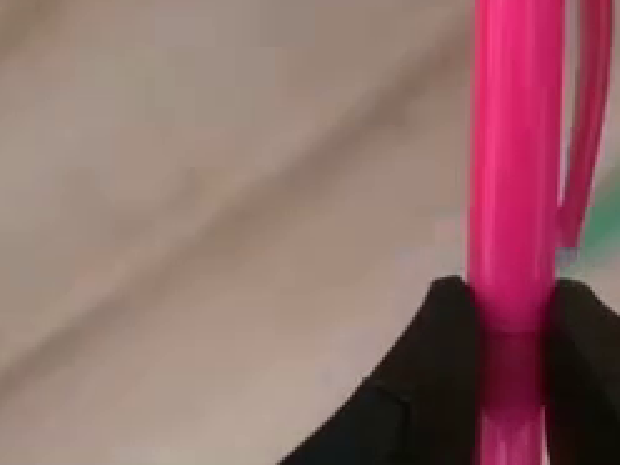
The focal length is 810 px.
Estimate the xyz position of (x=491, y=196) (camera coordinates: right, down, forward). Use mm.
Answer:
(24, -5, 104)

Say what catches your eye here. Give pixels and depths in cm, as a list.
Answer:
- pink marker (516, 131): 10.1 cm

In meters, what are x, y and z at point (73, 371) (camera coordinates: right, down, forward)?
(-0.070, 0.041, 0.261)

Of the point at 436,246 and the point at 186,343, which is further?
the point at 186,343

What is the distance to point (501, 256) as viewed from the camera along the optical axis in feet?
0.34

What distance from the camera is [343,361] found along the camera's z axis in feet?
0.81

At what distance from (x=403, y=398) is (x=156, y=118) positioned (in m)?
0.17

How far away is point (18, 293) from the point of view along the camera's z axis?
0.831ft

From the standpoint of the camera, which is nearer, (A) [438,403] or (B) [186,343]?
(A) [438,403]

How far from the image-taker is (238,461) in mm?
265

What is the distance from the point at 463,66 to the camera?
0.680 feet

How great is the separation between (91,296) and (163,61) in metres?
0.07

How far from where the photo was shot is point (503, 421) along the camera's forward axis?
0.11 meters

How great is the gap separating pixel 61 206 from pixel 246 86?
0.212 feet

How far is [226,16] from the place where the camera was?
0.697ft

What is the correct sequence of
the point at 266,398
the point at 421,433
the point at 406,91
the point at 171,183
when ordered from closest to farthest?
the point at 421,433 < the point at 406,91 < the point at 171,183 < the point at 266,398

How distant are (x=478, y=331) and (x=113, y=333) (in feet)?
0.60

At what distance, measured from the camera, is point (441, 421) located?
0.07 meters
